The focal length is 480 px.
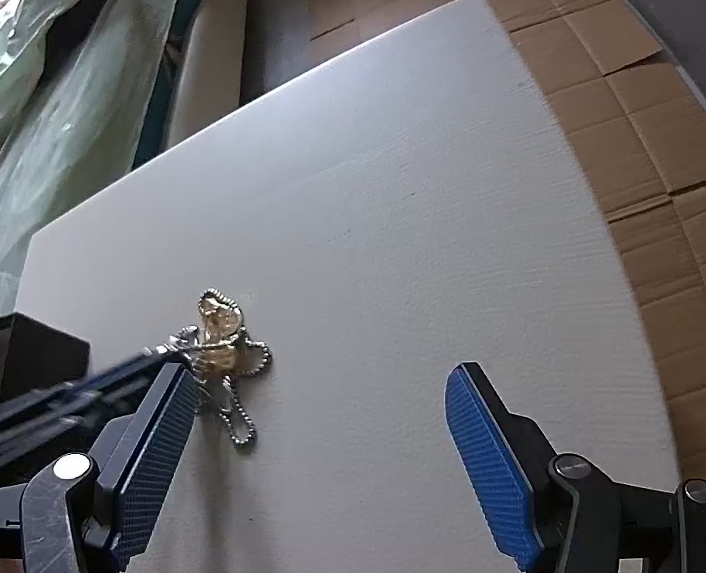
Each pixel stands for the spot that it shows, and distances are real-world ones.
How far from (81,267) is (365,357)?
24.7 cm

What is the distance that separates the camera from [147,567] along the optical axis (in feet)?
0.623

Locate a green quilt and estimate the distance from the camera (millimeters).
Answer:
[15,89], 576 millimeters

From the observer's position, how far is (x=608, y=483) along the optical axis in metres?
0.073

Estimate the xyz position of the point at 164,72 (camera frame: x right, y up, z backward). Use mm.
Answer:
(-315, 359, -697)

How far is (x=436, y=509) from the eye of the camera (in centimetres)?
14.8

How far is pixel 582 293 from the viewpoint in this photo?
150mm

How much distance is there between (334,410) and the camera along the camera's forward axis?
0.182 m

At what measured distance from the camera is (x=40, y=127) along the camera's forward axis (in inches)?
20.58

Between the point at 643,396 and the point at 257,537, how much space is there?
153 millimetres

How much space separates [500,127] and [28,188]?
52.2 centimetres

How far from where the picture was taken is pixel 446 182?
0.637 ft

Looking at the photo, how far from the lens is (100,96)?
0.523 m

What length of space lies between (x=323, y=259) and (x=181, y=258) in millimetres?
98

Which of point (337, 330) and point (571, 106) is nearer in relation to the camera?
point (337, 330)

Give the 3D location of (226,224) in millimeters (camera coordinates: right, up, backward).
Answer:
(-69, 34, -252)

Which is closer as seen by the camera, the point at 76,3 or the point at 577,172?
the point at 577,172

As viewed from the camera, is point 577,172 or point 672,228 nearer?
point 577,172
